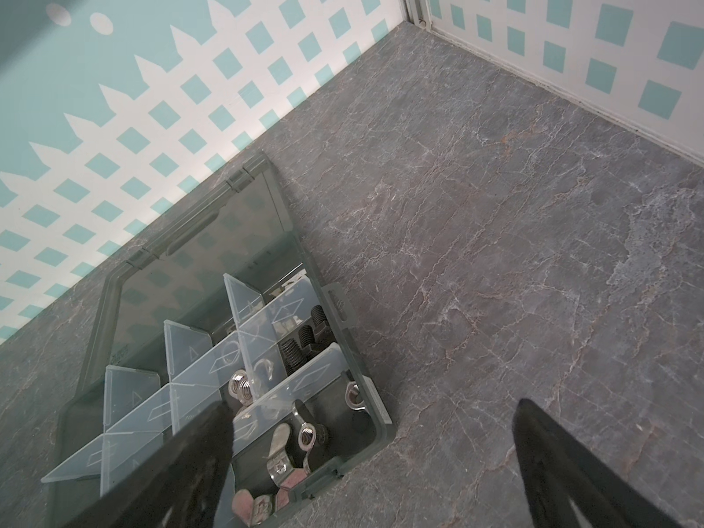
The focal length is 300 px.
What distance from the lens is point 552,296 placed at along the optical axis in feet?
0.714

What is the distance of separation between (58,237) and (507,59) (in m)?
0.743

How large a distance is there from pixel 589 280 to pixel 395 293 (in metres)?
0.154

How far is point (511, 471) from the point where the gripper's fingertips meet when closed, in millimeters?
157

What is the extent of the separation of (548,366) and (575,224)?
112mm

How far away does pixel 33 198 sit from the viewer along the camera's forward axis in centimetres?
46.9

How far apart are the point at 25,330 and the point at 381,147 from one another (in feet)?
2.151

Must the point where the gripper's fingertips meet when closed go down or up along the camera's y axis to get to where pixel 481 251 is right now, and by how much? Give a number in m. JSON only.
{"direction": "up", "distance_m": 0.058}

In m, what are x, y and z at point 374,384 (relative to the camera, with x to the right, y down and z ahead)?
(0.020, 0.094, 0.250)

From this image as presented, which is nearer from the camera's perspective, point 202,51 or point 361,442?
point 361,442

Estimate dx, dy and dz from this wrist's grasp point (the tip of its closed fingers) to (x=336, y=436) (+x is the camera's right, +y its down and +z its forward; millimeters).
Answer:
(-17, 83, 149)

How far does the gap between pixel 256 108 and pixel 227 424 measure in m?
0.516

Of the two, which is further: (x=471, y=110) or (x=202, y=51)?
(x=202, y=51)

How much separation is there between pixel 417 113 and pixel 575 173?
0.629 ft

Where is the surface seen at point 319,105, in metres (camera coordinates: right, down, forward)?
(-0.050, -0.232, 0.459)

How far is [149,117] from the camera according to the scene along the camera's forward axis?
456mm

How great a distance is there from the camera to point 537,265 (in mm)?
230

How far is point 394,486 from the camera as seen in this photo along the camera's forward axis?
0.215 m

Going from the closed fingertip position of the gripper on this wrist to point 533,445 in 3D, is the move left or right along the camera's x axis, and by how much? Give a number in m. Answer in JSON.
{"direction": "right", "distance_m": 0.045}

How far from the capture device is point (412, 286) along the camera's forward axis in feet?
0.889

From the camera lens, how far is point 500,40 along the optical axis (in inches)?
14.85

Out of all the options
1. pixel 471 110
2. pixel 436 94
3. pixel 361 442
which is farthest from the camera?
pixel 436 94

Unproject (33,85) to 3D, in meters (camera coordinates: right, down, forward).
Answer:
(-0.395, -0.209, 0.390)

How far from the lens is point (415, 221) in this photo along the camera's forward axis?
0.299 meters

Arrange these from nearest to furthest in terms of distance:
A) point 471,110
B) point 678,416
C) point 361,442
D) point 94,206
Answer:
point 678,416
point 361,442
point 471,110
point 94,206

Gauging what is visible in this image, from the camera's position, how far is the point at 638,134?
23.7 centimetres
